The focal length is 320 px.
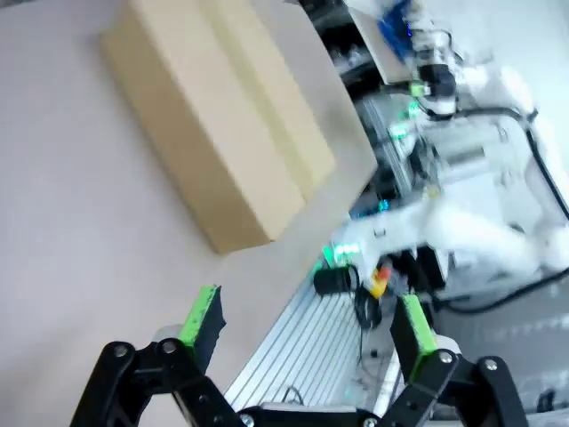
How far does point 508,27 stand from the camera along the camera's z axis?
206.0 centimetres

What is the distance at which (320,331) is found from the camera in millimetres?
836

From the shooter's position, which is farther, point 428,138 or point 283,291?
point 428,138

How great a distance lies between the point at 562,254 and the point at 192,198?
104.6cm

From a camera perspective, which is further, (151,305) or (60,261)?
(151,305)

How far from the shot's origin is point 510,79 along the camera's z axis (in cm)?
54.3

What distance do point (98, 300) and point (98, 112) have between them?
223 mm

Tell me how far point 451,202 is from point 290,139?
1.765 feet

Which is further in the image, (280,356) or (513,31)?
(513,31)

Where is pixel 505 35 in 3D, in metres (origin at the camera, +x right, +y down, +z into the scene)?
(2.029, -1.679, 2.116)

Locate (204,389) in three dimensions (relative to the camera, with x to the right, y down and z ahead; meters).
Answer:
(-0.021, 0.046, 0.077)

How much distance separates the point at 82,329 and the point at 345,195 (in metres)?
0.65

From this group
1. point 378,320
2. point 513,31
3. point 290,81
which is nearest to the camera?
point 290,81

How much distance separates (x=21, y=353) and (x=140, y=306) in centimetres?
15.1

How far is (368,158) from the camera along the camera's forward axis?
97.7 centimetres

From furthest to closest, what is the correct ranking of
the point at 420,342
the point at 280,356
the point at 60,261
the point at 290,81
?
the point at 280,356, the point at 290,81, the point at 60,261, the point at 420,342

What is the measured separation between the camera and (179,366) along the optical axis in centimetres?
8.7

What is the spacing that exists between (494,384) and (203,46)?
425 millimetres

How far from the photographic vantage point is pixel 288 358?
0.71m

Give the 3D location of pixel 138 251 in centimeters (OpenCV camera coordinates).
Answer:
(-17.0, 3.9, 34.9)

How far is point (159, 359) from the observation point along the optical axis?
0.297 ft

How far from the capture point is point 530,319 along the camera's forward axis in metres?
2.20

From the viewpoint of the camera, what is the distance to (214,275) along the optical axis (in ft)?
1.41
